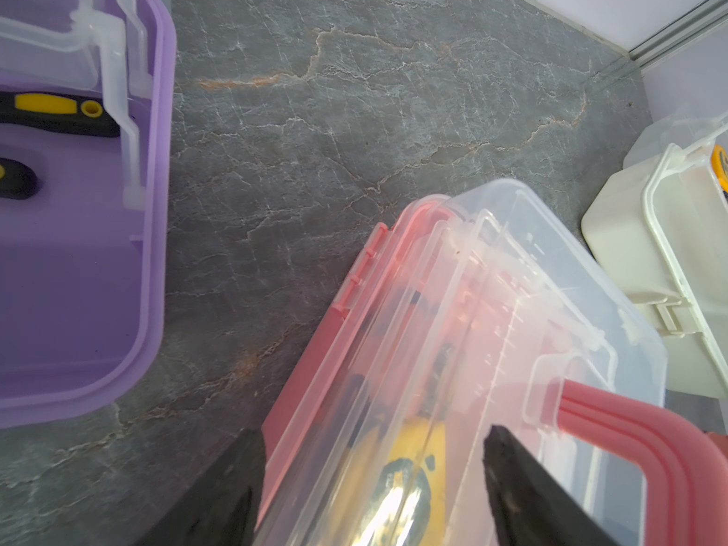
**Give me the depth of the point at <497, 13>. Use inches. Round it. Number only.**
14

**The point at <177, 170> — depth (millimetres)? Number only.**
186

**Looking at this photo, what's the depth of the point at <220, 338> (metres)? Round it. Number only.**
0.18

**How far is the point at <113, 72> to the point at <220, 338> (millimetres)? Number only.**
127

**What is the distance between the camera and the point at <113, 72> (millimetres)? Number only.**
102

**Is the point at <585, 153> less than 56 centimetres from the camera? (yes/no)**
Yes.

